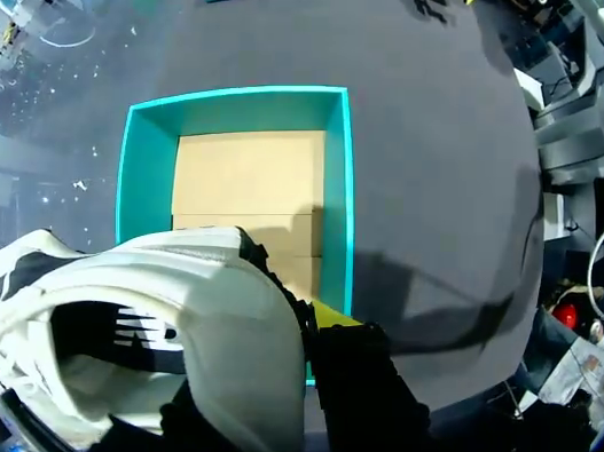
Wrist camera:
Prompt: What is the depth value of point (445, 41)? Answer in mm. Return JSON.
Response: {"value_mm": 400}

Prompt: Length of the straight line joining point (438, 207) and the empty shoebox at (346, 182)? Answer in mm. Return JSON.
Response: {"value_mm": 254}

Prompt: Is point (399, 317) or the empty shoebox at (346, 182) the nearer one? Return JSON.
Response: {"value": "empty shoebox at (346, 182)"}

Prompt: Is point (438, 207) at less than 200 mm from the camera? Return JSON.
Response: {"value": false}

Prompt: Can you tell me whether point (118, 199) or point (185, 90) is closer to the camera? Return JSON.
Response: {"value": "point (118, 199)"}

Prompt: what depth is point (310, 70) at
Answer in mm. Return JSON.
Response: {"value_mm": 395}

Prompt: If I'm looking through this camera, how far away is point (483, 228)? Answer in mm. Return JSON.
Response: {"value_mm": 407}

